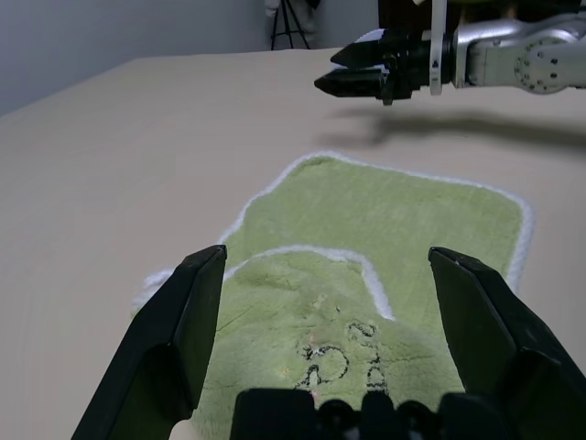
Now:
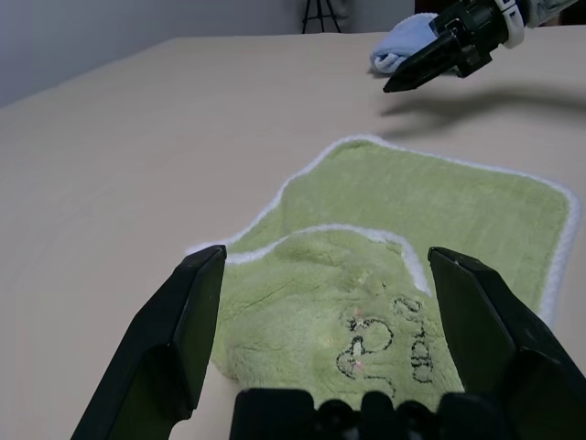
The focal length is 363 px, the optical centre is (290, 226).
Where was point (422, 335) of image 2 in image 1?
[377, 360]
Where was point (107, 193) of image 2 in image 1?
[64, 222]
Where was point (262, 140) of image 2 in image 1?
[225, 160]
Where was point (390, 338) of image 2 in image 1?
[346, 365]
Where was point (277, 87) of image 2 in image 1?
[241, 105]
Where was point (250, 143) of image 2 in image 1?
[213, 163]
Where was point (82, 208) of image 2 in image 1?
[36, 239]
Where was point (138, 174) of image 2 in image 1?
[97, 200]
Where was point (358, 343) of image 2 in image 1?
[314, 372]
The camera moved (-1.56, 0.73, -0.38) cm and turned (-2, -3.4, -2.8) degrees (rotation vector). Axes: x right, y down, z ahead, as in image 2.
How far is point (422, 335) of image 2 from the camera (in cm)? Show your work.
Match in image 1: (377, 360)
Lens distortion: small
Corrected for the turn = (377, 360) rotated by (2, 3.4, 2.8) degrees = (392, 352)
Disparity in x = 392 - 422 = -30 px
Pixels from centre = 392 - 290 = 102 px
Depth = (focal length * move right - pixels from centre * move ahead) / disparity = (363 * (-1.56) - 102 * (-0.38)) / (-30) = (-566.28 - (-38.76)) / (-30) = -527.52 / (-30) = 17.6 cm
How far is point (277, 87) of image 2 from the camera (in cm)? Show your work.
Match in image 1: (241, 105)
Lens distortion: small
Corrected for the turn = (241, 105) rotated by (2, 3.4, 2.8) degrees = (269, 90)
Disparity in x = 269 - 277 = -8 px, too small to triangulate
Depth by eye ~ 61.4 cm
